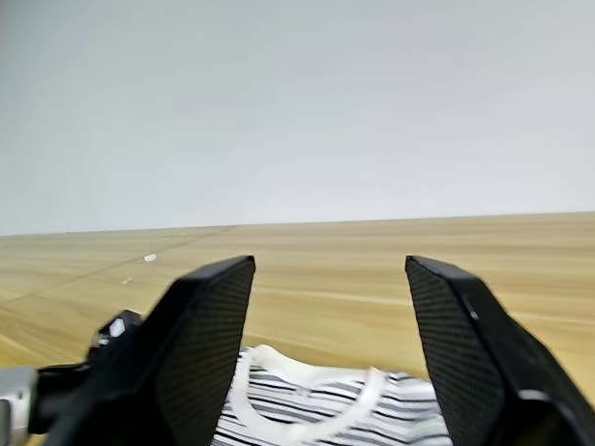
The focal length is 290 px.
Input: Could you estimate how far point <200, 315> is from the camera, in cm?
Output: 6.5 cm
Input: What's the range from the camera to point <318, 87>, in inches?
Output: 24.9 in
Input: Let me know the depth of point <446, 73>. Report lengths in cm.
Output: 54.0 cm
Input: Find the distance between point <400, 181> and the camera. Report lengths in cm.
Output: 62.2 cm
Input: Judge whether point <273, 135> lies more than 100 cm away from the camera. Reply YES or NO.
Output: NO
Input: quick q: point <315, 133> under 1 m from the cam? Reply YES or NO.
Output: YES
